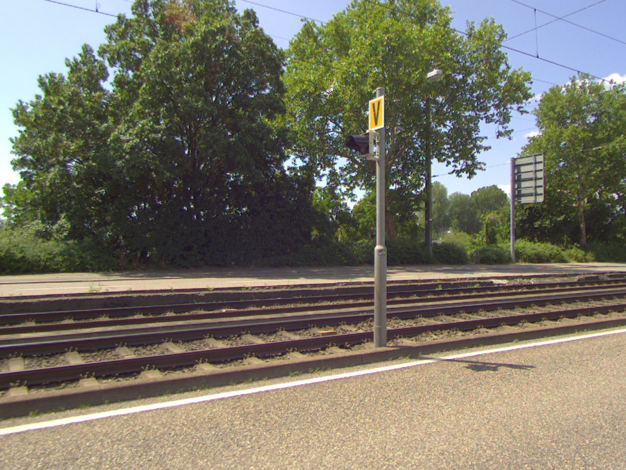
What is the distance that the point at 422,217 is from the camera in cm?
3231

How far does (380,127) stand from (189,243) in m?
18.0

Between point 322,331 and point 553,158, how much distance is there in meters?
43.1

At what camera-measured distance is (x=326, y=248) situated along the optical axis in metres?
27.6

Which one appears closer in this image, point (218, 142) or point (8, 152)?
point (218, 142)

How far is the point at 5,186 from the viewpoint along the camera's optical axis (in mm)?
27529

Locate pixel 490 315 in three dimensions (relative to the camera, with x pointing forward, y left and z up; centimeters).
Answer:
(1096, -400, -174)

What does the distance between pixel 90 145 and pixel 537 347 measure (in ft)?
75.4

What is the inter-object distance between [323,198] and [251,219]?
1537 centimetres

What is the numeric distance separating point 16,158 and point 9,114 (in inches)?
93.0

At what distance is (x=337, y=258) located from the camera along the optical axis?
90.2 feet

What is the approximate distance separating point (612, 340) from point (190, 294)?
27.9 feet

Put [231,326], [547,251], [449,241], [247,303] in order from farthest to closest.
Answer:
[547,251]
[449,241]
[247,303]
[231,326]

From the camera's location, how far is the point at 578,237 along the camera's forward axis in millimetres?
46831

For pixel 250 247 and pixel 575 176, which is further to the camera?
pixel 575 176

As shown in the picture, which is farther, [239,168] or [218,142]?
[239,168]

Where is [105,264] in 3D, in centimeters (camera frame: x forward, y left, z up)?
(2054, 911, -124)

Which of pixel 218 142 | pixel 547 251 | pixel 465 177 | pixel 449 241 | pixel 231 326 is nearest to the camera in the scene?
pixel 231 326

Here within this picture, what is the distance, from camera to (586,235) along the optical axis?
160 feet

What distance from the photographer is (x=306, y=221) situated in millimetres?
27004

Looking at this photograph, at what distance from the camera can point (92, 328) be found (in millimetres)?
8124

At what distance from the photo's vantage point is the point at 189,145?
2363 cm

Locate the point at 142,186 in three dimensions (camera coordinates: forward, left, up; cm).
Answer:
(2158, 787, 216)
